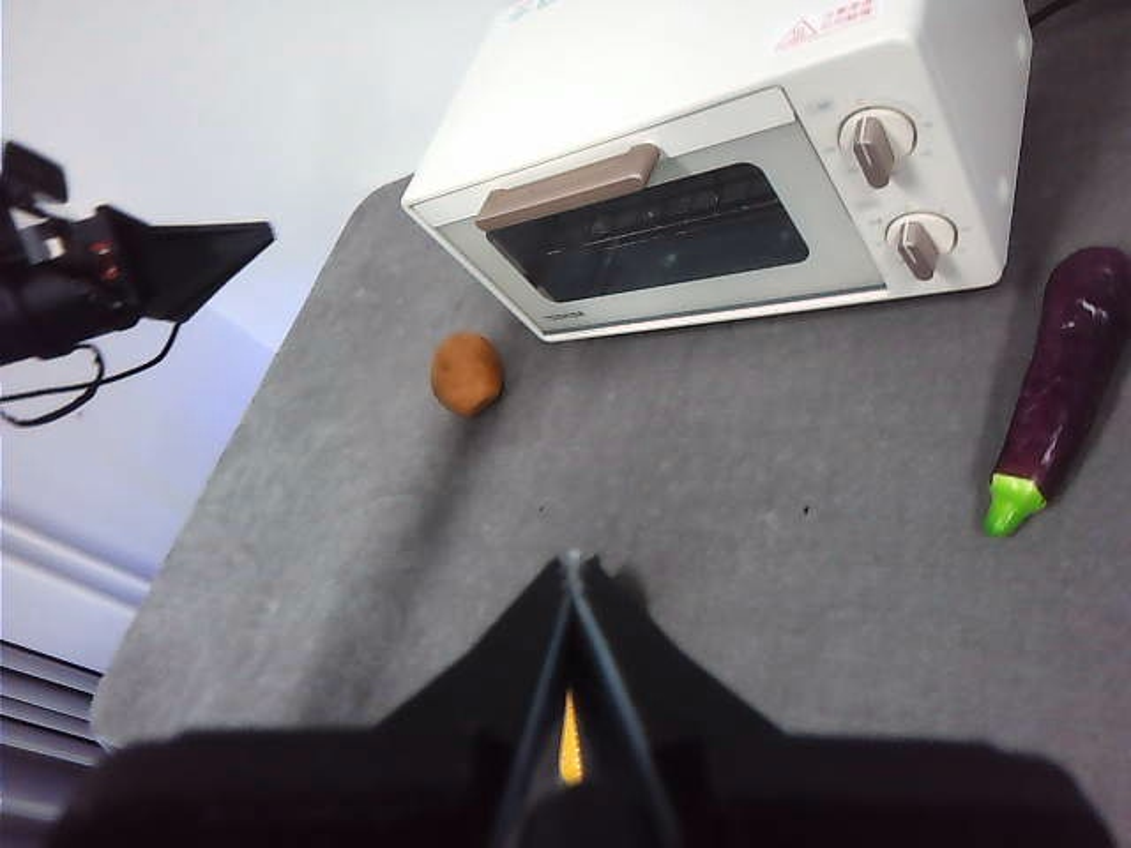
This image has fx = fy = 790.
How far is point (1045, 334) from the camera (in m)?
0.419
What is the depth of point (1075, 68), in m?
0.549
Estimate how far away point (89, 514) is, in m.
1.437
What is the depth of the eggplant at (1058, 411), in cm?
42.7
